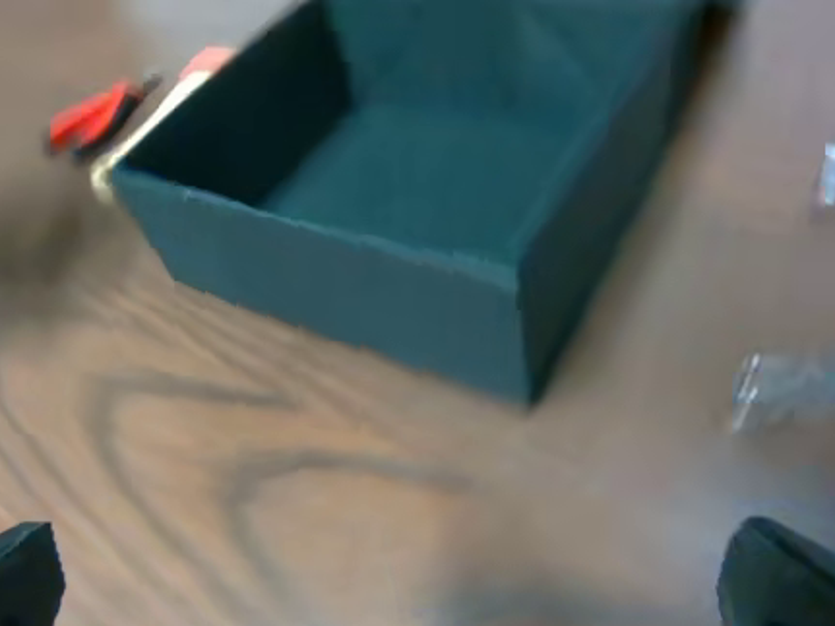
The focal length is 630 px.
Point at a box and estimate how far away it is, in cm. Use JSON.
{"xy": [388, 185], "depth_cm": 34.9}
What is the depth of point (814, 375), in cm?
22.7
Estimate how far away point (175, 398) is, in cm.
29.6
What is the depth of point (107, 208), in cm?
41.3
